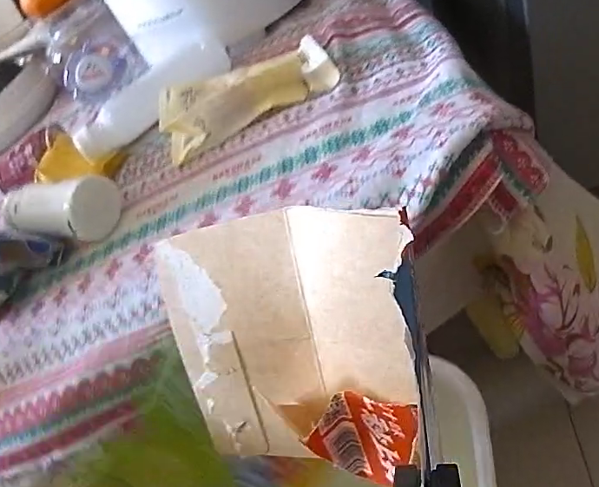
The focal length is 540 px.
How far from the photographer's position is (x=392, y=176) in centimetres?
31.4

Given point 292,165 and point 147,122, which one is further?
point 147,122

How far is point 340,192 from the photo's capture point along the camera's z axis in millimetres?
327

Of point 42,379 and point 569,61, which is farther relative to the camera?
point 569,61

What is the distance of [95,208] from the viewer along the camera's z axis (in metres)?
0.408

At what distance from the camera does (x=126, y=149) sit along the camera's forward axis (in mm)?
505

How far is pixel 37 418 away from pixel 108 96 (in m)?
0.281

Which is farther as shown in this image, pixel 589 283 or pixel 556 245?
pixel 589 283

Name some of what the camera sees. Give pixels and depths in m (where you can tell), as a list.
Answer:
- torn cardboard carton (302, 307)
- bin (471, 420): 0.260 m

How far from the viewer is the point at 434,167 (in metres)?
0.297

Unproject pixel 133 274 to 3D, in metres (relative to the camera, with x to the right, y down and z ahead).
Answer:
(-0.120, 0.018, 0.373)

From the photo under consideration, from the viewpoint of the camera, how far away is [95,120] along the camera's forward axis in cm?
49.2

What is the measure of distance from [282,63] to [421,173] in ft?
0.746

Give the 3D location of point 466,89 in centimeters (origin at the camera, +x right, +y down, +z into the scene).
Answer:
(10.4, -10.4, 33.1)

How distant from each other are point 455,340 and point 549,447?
0.541ft

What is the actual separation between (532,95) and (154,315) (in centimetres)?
41.8

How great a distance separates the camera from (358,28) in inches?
18.98

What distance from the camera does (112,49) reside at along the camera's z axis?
44.0cm
